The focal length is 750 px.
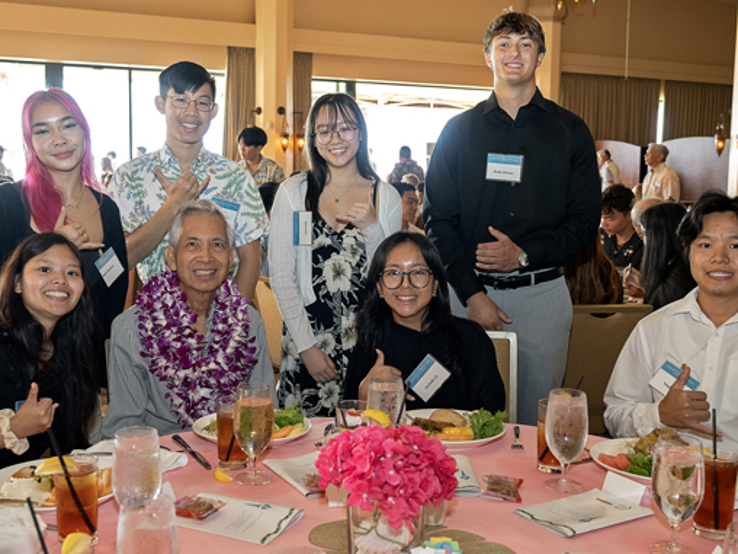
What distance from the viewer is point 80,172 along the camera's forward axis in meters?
2.63

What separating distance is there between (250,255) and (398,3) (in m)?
12.2

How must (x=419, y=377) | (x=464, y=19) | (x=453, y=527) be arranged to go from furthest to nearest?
(x=464, y=19) > (x=419, y=377) > (x=453, y=527)

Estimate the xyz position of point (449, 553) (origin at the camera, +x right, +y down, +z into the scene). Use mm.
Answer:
(113, 385, 1053)

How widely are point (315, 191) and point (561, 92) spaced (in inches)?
535

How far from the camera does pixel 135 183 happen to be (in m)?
2.89

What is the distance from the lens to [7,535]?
1126 mm

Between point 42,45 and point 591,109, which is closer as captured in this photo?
point 42,45

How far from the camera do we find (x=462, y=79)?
14912mm

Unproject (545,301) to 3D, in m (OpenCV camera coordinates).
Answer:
(0.65, 0.09, 2.77)

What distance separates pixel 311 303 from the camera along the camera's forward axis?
9.01ft

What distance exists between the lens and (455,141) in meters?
2.85

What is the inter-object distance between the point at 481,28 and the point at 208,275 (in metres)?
13.6

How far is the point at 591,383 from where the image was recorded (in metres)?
3.27

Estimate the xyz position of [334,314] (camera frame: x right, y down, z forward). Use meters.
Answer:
(-0.12, 0.14, 2.75)

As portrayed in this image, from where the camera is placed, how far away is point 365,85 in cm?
1470

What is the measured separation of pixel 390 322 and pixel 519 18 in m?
1.15

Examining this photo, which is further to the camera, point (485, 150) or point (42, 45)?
point (42, 45)

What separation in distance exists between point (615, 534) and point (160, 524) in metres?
0.77

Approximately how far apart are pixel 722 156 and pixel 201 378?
45.5 feet

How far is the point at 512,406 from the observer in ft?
8.06

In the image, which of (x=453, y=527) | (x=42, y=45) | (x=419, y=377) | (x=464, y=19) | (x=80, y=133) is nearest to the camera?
(x=453, y=527)
